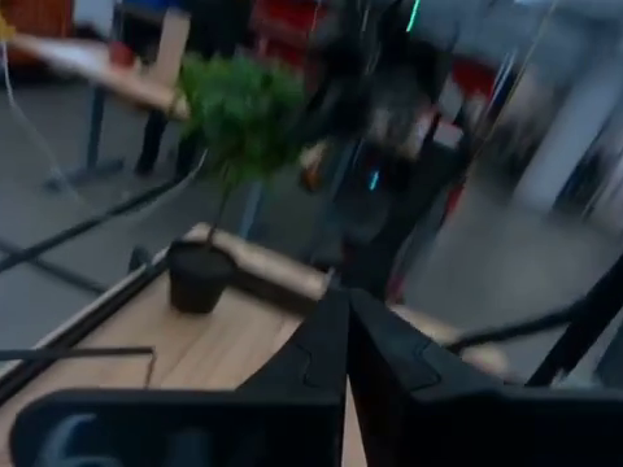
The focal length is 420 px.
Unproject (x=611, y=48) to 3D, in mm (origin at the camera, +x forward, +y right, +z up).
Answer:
(3723, 2672, 1645)

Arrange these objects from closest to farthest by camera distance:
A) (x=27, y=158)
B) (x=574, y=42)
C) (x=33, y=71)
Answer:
(x=27, y=158), (x=574, y=42), (x=33, y=71)

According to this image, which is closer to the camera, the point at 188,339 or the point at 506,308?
the point at 188,339

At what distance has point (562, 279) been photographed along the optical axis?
13.369 feet

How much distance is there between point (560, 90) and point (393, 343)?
15.624 feet

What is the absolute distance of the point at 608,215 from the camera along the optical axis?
440.8 cm

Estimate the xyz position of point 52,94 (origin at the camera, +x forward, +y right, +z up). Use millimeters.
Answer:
(3942, -2454, 1321)

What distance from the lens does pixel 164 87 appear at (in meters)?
2.294

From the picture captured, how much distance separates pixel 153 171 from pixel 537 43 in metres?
3.576

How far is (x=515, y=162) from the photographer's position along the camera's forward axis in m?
4.385

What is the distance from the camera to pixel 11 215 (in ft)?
7.077

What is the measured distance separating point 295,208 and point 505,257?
219.5 cm

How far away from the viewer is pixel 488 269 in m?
3.662

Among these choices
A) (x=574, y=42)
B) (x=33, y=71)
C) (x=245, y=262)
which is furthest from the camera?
(x=33, y=71)

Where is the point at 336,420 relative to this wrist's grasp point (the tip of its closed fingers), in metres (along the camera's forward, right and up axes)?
(-0.074, -0.007, 0.004)

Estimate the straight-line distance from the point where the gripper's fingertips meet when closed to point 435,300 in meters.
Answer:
2.876

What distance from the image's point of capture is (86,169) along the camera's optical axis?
2.819 m

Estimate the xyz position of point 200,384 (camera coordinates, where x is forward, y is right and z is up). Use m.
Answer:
(0.585, -0.156, -0.212)

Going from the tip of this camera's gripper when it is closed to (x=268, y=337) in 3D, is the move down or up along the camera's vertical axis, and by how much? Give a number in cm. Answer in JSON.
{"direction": "down", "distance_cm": 15.9}

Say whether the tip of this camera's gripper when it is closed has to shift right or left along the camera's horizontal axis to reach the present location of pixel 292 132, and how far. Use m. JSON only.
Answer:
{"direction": "left", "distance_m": 0.033}

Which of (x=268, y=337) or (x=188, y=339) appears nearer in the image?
(x=188, y=339)

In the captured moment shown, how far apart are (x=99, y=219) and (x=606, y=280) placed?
245.7 cm

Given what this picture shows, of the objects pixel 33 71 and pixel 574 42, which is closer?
pixel 574 42

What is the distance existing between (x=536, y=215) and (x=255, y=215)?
342.9 cm

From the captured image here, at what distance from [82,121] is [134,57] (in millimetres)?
1335

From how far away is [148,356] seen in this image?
0.597 metres

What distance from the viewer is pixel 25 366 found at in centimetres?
50.1
